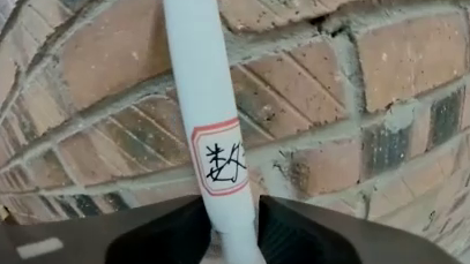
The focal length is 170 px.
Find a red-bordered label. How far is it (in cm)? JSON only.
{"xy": [219, 156], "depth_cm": 7.0}
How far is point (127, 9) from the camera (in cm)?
7.9
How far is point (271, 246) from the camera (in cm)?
7.5
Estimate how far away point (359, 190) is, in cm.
11.0
